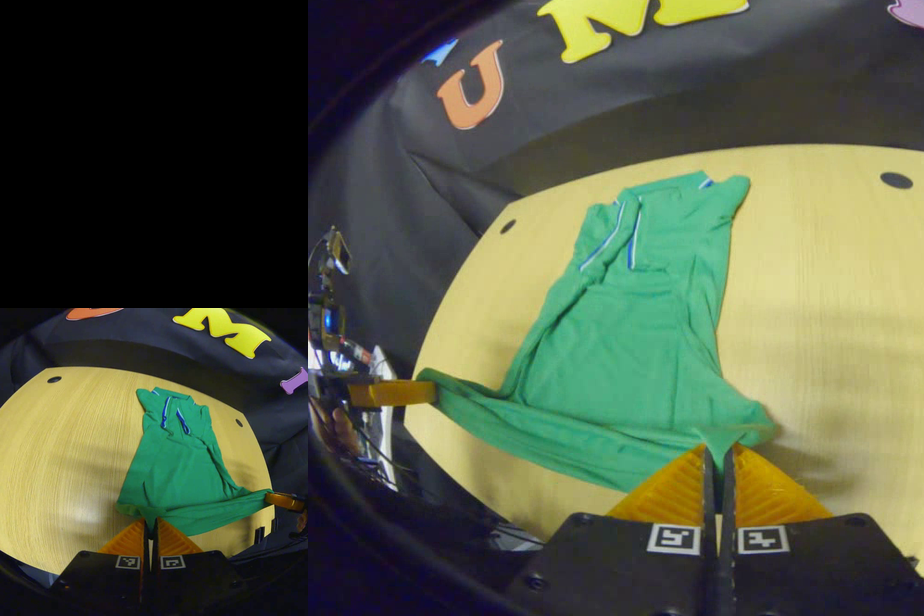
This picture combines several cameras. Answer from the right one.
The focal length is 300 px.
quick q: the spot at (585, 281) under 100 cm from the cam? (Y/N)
Y.
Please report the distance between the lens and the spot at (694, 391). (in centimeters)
Somewhere near 25 cm.
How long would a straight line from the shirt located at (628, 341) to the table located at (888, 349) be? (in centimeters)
roughly 26 cm
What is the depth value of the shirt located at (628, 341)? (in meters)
It's 0.32 m away.
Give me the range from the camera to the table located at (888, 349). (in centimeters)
The depth is 17 cm.
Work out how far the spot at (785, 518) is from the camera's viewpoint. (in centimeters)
I'd estimate 6 cm.
